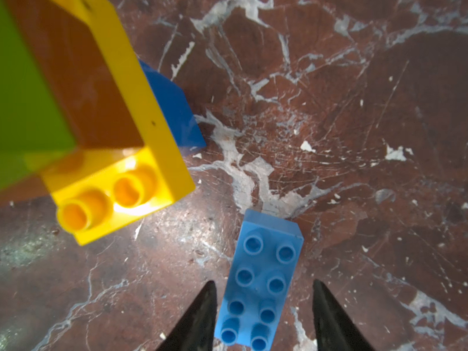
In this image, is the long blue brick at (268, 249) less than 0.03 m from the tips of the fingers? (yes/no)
yes
